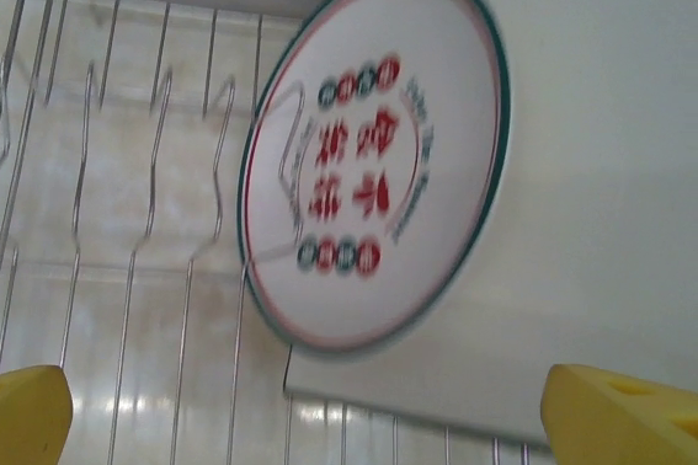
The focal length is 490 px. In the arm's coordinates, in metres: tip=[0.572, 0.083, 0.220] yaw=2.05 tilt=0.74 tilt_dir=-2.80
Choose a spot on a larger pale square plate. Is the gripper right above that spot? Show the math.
Larger pale square plate: pixel (600, 153)
Where the gripper would land: (260, 361)
Offset right in the picture ≈ 0.096 m
Offset up in the picture ≈ 0.065 m
Picture right, in the arm's axes = (cos(yaw), sin(yaw)) = (cos(2.05), sin(2.05)) = (-0.461, 0.887)
Picture up, in the arm's axes = (-sin(yaw), cos(yaw)) = (-0.887, -0.461)
Move = offset right · picture right + offset up · picture up = 0.096 · (-0.461, 0.887) + 0.065 · (-0.887, -0.461) = (-0.102, 0.055) m
Goal = tip + move = (0.572, 0.083) + (-0.102, 0.055) = (0.470, 0.138) m
Distance to move = √((-0.102)² + 0.055²) = 0.116 m
Lined up (within 0.02 m)? 0.116 ≥ 0.02, so no
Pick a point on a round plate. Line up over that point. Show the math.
Round plate: pixel (372, 159)
Where the gripper would land: (260, 361)
Offset right in the picture ≈ 0.045 m
Offset up in the picture ≈ 0.091 m
Picture right, in the arm's axes = (cos(yaw), sin(yaw)) = (cos(2.05), sin(2.05)) = (-0.461, 0.887)
Picture up, in the arm's axes = (-sin(yaw), cos(yaw)) = (-0.887, -0.461)
Move = offset right · picture right + offset up · picture up = 0.045 · (-0.461, 0.887) + 0.091 · (-0.887, -0.461) = (-0.101, -0.002) m
Goal = tip + move = (0.572, 0.083) + (-0.101, -0.002) = (0.471, 0.081) m
Distance to move = √((-0.101)² + (-0.002)²) = 0.101 m
Lined up already (within 0.02 m)? 0.101 ≥ 0.02, so no
